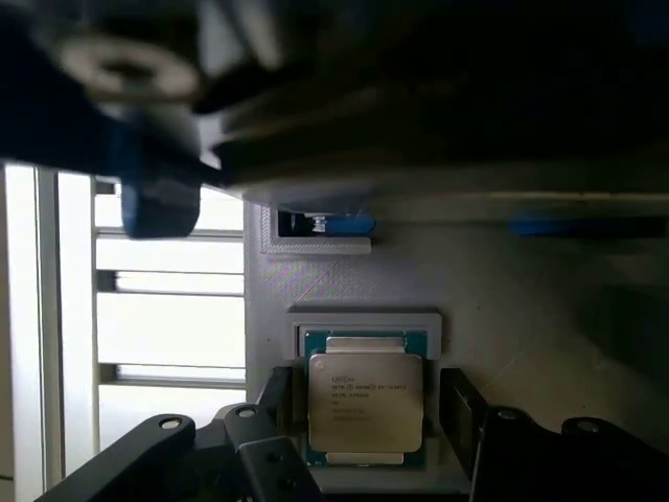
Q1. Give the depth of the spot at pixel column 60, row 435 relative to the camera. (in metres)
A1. Approx. 0.173 m.

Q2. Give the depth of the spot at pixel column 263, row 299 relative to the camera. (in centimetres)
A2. Approx. 16.0 cm.

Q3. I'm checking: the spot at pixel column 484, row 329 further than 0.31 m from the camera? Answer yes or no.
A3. No.

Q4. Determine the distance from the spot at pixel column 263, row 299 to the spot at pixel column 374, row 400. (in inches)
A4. Approx. 2.2 in.

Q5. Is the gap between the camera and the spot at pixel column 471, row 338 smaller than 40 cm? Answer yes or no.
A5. Yes.

